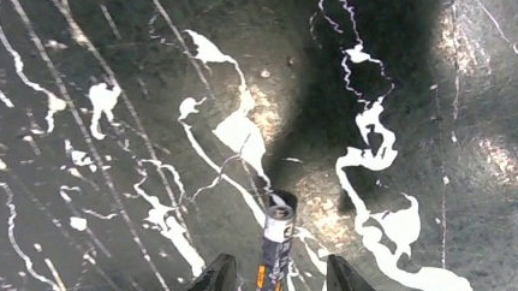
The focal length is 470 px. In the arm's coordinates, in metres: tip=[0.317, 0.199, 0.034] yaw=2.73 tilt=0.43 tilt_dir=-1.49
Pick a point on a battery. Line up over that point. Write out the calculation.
Battery: pixel (279, 215)
Going straight down, the gripper lands at: (295, 236)
Error right in the image ≈ -0.005 m
Error up in the image ≈ 0.007 m
Image right, in the arm's axes = (cos(yaw), sin(yaw)) = (cos(2.73), sin(2.73)) = (-0.916, 0.400)
Image up, in the arm's axes = (-sin(yaw), cos(yaw)) = (-0.400, -0.916)
Move = error right × image right + error up × image up = -0.005 × (-0.916, 0.400) + 0.007 × (-0.400, -0.916) = (0.002, -0.008) m
New position = tip + move = (0.317, 0.199) + (0.002, -0.008) = (0.319, 0.191) m
Length of the move = √(0.002² + (-0.008)²) = 0.008 m
Lined up before the move (within 0.02 m)? 0.008 < 0.02, so yes
